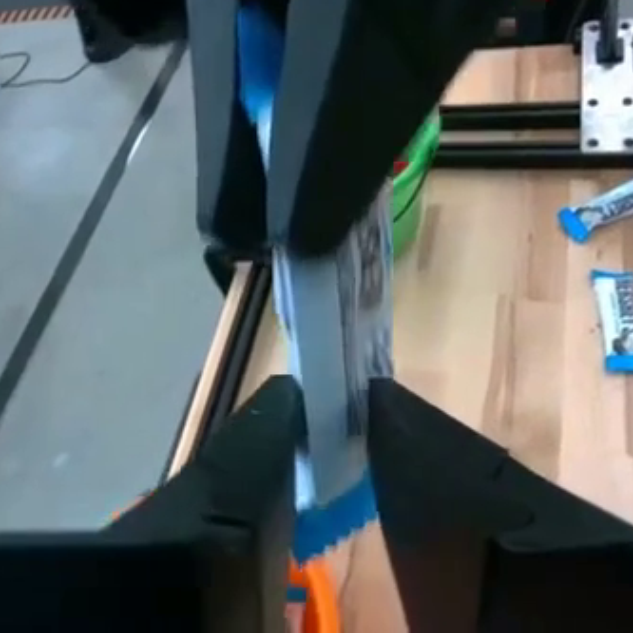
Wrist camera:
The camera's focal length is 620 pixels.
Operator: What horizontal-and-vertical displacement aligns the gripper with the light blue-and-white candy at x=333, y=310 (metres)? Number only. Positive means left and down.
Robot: [0.00, -0.02]
